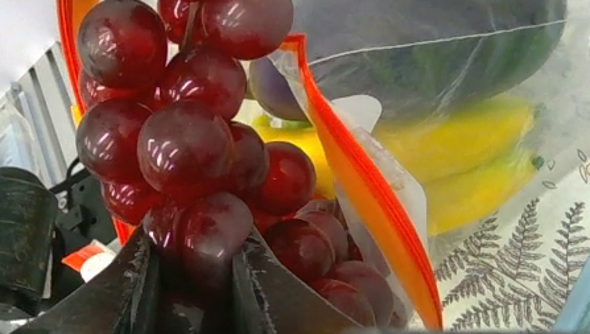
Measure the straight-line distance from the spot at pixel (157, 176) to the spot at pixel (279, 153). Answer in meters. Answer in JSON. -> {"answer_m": 0.034}
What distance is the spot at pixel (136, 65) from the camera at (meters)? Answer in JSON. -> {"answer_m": 0.120}
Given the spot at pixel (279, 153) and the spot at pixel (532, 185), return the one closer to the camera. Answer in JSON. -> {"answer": "spot at pixel (279, 153)"}
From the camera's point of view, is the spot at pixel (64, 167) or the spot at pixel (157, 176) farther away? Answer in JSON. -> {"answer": "spot at pixel (64, 167)"}
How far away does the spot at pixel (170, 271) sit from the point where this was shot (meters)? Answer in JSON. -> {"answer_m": 0.117}
